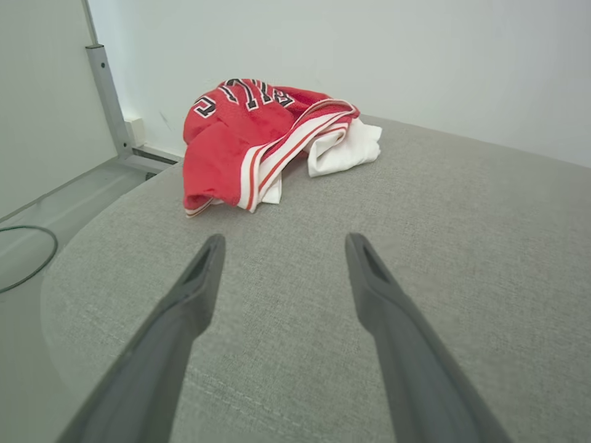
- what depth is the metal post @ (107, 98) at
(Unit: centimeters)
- Looking through the camera, the metal post @ (107, 98) is about 80.3 centimeters away.
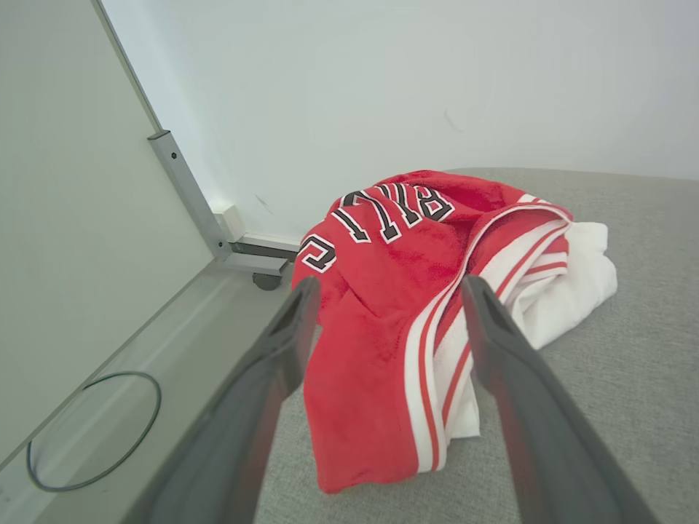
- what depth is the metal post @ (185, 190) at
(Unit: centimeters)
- Looking through the camera, the metal post @ (185, 190) is about 80.2 centimeters away.
